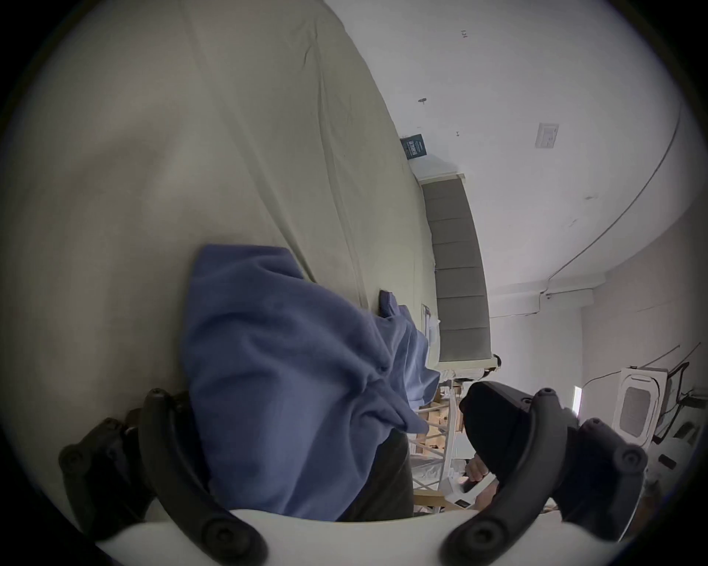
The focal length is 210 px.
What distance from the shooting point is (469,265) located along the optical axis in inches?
39.20

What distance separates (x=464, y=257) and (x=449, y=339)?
437mm

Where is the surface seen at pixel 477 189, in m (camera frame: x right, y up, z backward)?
(0.973, 0.745, -1.370)

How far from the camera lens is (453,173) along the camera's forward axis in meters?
1.242

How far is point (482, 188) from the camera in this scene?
52.77 inches

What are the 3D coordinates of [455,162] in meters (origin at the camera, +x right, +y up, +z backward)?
(0.676, 0.812, -1.141)

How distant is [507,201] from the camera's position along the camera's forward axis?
140.5cm

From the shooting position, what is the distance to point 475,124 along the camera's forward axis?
32.51 inches

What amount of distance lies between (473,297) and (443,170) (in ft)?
2.955

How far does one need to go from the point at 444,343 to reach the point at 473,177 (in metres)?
1.196

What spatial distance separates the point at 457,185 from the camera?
3.792 feet

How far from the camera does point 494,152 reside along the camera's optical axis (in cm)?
98.6

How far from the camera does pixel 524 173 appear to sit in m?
1.062

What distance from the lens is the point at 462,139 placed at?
3.129ft

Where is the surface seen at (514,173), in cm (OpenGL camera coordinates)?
(117.6, 81.4, -109.6)
